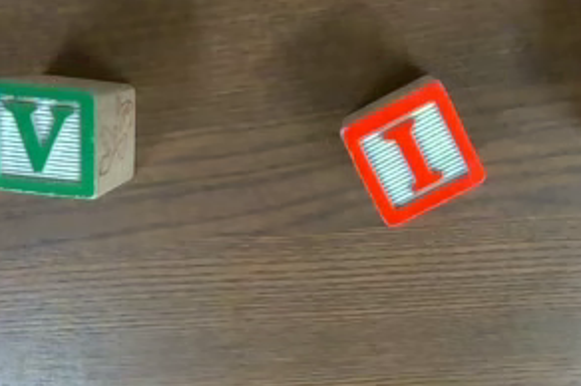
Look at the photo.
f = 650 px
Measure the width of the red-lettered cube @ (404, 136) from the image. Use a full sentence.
A grasp on the red-lettered cube @ (404, 136) requires a jaw opening of about 0.030 m.
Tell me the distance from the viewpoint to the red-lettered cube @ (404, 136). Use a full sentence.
From the lens, the red-lettered cube @ (404, 136) is about 0.171 m away.
